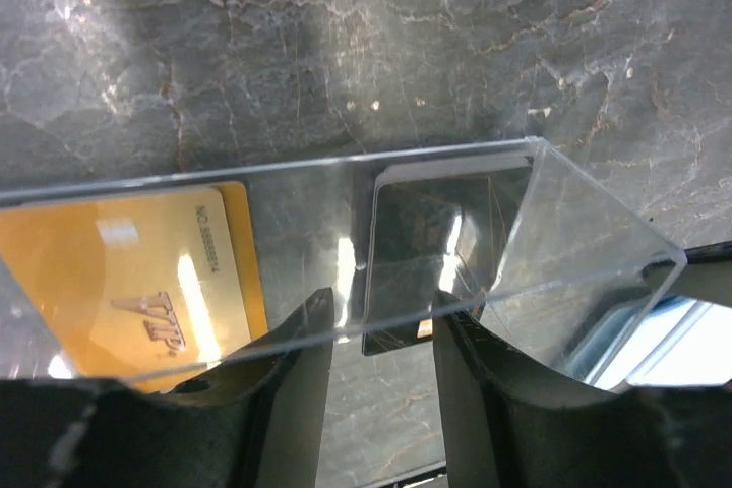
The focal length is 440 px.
Reading the image from left to right, which do you come to first, the black credit card near (428, 244) or the orange-gold credit card near (118, 275)? Answer: the orange-gold credit card
If the image were flipped top-to-bottom, would the black credit card near (428, 244) lie to the right or left of the orange-gold credit card near (118, 275)? Answer: right
